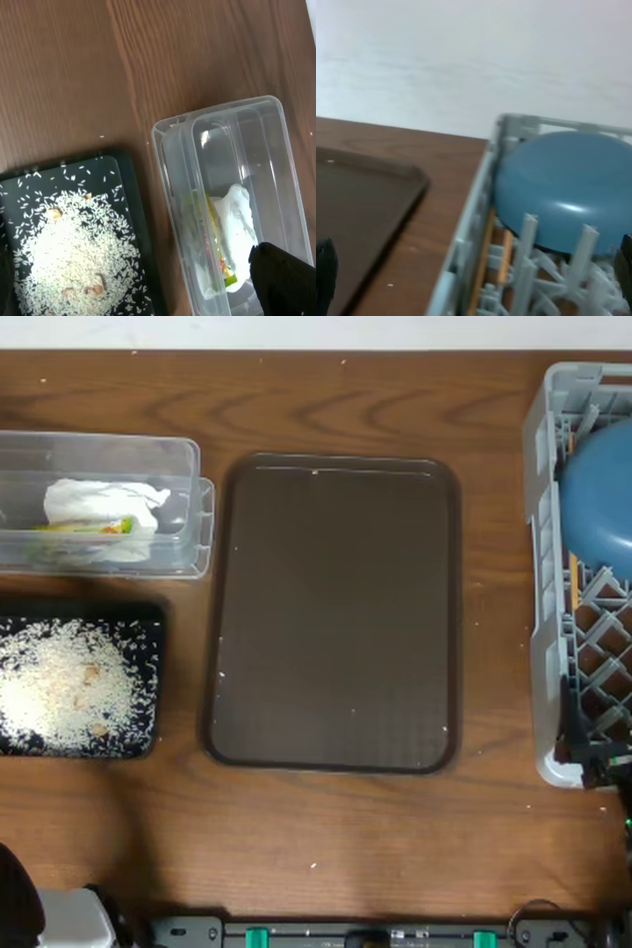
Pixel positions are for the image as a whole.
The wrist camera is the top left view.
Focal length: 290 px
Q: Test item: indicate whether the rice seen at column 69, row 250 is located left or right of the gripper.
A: Left, no doubt.
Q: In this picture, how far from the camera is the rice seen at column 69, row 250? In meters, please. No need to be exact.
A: Its depth is about 0.37 m.
